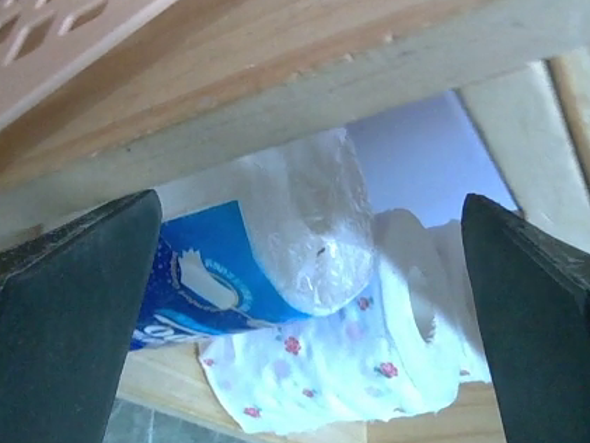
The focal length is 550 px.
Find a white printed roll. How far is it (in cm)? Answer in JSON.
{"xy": [383, 359], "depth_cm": 25.4}
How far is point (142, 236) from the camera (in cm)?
14.0
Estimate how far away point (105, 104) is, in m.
0.119
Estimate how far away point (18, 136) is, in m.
0.131
